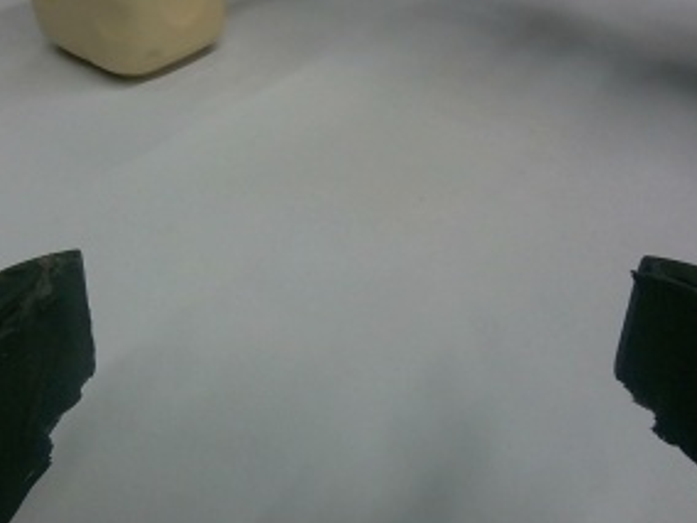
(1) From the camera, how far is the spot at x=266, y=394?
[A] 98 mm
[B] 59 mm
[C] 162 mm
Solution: C
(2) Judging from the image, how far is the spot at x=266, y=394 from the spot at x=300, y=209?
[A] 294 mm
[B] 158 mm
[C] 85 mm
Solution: C
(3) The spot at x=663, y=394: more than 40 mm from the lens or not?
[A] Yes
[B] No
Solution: A
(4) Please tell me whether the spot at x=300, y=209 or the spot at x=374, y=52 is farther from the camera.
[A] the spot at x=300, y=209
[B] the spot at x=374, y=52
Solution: B
